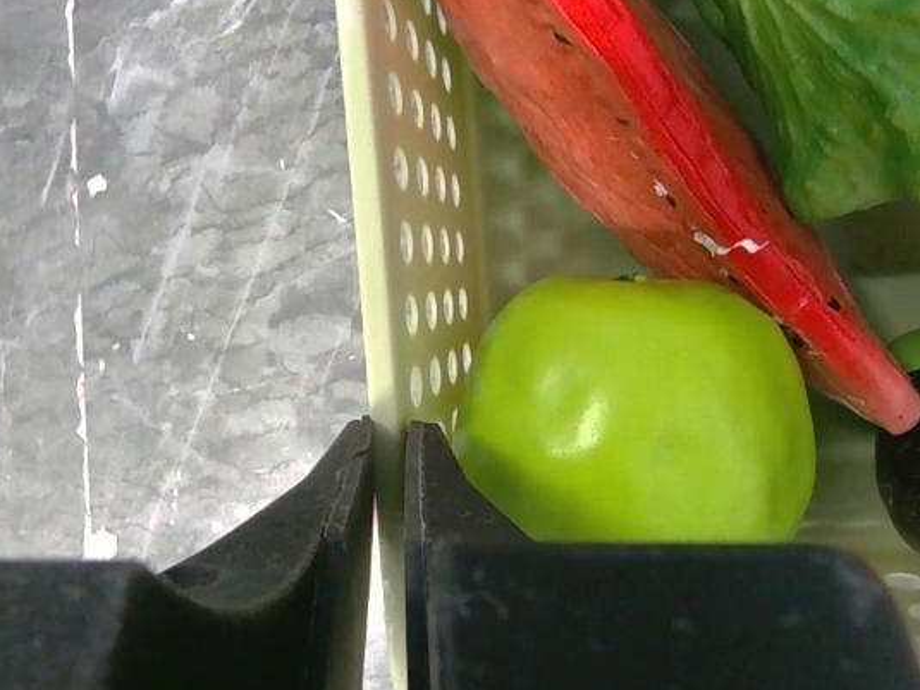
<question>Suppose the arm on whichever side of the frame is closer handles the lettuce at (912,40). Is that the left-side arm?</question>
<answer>no</answer>
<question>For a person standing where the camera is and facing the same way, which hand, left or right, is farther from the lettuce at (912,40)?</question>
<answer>left</answer>
